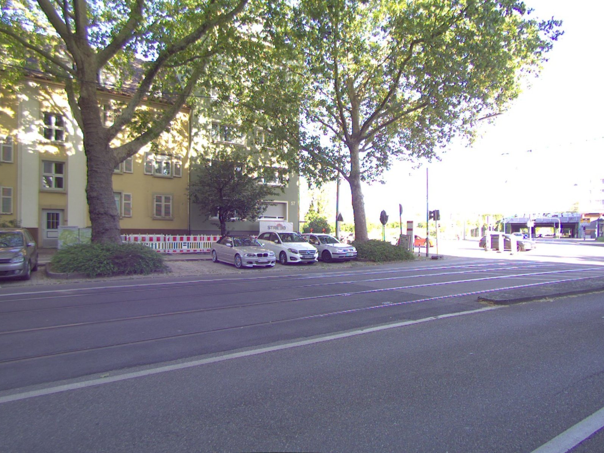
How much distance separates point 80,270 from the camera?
11.9 metres

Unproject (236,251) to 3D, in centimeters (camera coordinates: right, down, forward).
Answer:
(-286, 104, 1598)

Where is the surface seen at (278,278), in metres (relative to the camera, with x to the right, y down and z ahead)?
(-0.69, 1.46, 10.91)

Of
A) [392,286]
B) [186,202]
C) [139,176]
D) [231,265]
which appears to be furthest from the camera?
[186,202]

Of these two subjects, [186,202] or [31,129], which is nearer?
[31,129]

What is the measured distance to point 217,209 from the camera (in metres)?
29.0

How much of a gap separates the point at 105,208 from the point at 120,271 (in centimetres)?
262

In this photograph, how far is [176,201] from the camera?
89.0ft

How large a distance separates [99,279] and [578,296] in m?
12.5

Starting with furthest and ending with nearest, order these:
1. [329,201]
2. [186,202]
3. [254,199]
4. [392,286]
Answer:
[329,201] > [254,199] > [186,202] > [392,286]

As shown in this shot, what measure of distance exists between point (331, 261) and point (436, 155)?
13070 millimetres

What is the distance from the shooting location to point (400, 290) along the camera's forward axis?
29.2 ft

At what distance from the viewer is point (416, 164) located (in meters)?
26.8

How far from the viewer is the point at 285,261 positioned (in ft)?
58.8

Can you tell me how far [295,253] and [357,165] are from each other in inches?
479

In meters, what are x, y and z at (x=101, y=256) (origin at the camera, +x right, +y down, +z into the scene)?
(-6.95, 1.00, 12.51)

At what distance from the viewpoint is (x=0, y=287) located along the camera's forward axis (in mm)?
8942

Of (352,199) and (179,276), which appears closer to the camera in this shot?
(179,276)

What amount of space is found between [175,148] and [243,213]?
7.06 m

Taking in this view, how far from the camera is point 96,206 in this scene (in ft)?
44.5

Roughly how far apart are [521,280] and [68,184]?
80.4 feet

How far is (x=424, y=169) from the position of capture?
2473 centimetres

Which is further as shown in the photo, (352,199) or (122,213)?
(122,213)
